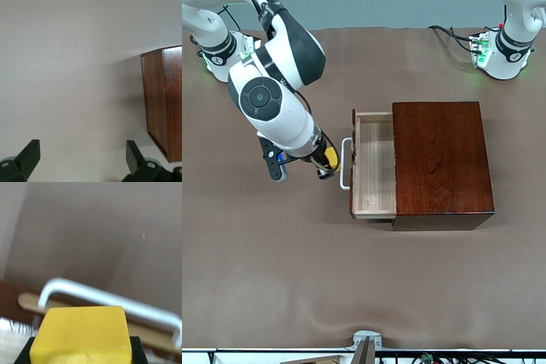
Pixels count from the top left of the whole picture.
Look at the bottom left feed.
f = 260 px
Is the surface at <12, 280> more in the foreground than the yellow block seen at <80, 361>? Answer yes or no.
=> no
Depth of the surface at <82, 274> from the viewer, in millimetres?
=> 422 mm
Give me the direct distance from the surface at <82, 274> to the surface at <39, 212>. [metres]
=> 0.119 m
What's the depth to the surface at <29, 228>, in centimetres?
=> 39.2 cm
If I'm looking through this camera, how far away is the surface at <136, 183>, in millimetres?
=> 369 mm
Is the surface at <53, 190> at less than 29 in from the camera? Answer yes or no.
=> yes
